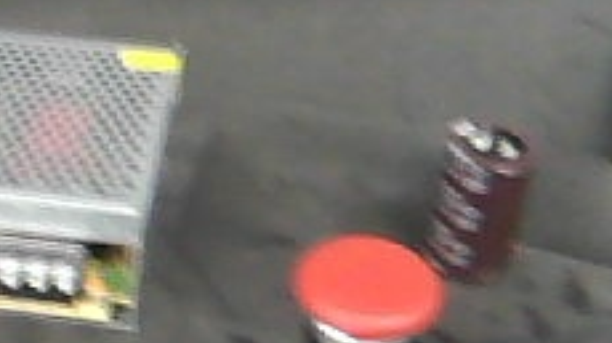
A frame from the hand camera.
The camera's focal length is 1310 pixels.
[INFO] object width the red cap @ [365, 288]: 40 millimetres
[INFO] camera range to the red cap @ [365, 288]: 350 millimetres
